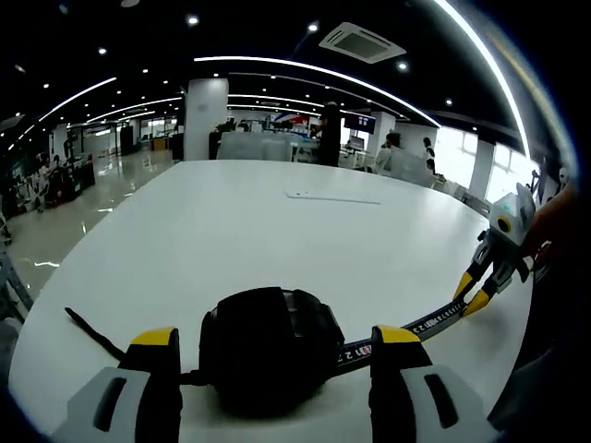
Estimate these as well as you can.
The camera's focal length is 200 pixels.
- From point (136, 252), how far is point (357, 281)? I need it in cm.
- 31.4cm.
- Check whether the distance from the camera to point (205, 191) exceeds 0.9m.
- No.
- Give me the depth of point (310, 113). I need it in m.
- 5.361m.
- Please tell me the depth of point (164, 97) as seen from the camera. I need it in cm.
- 398.9cm.
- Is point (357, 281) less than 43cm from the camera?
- Yes.
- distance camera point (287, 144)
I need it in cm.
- 122.5cm.
